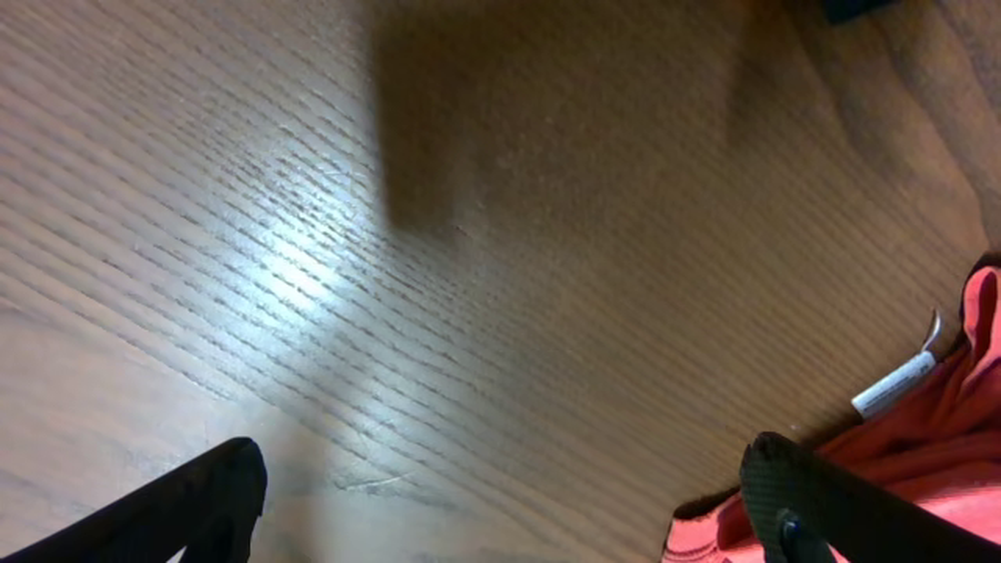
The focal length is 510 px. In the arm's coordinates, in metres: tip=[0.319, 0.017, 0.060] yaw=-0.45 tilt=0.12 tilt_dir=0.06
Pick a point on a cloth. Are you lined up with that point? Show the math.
Cloth: at (923, 451)
Going straight down, the gripper lands at: (477, 301)
Error right in the picture ≈ 0.163 m
Error up in the picture ≈ -0.059 m
Picture right, in the arm's axes = (cos(yaw), sin(yaw)) = (cos(-0.45), sin(-0.45)) = (0.900, -0.435)
Picture up, in the arm's axes = (-sin(yaw), cos(yaw)) = (0.435, 0.900)
Move = error right × picture right + error up × picture up = 0.163 × (0.900, -0.435) + (-0.059) × (0.435, 0.900) = (0.121, -0.124) m
Target = tip + move = (0.319, 0.017) + (0.121, -0.124) = (0.440, -0.107) m
Length of the move = √(0.121² + (-0.124)²) = 0.173 m
Lined up (within 0.02 m)? 0.173 ≥ 0.02, so no
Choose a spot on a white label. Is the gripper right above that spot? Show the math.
White label: at (881, 396)
Going straight down, the gripper lands at: (477, 301)
Error right in the picture ≈ 0.152 m
Error up in the picture ≈ -0.044 m
Picture right, in the arm's axes = (cos(yaw), sin(yaw)) = (cos(-0.45), sin(-0.45)) = (0.900, -0.435)
Picture up, in the arm's axes = (-sin(yaw), cos(yaw)) = (0.435, 0.900)
Move = error right × picture right + error up × picture up = 0.152 × (0.900, -0.435) + (-0.044) × (0.435, 0.900) = (0.118, -0.106) m
Target = tip + move = (0.319, 0.017) + (0.118, -0.106) = (0.437, -0.089) m
Length of the move = √(0.118² + (-0.106)²) = 0.159 m
Lined up (within 0.02 m)? 0.159 ≥ 0.02, so no
